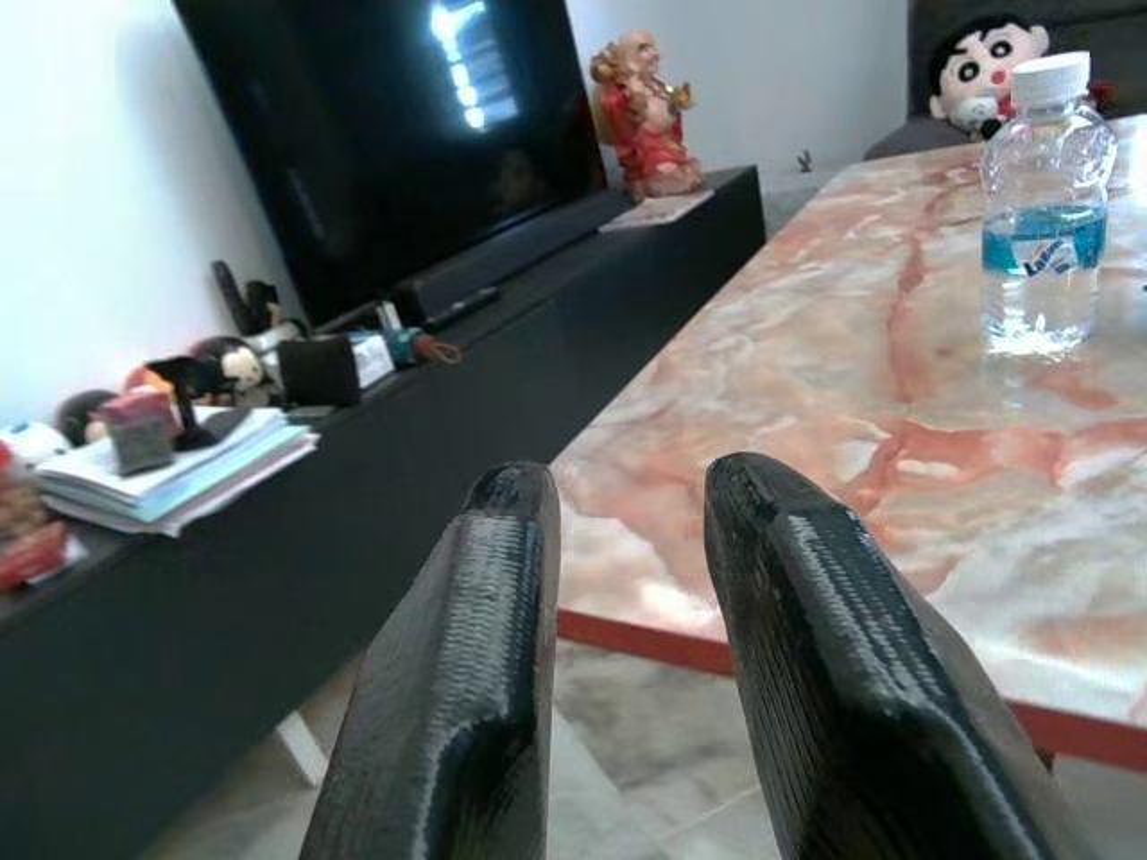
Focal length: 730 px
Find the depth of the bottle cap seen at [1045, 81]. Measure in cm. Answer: 32.1 cm
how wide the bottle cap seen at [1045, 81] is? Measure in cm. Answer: 2.0 cm
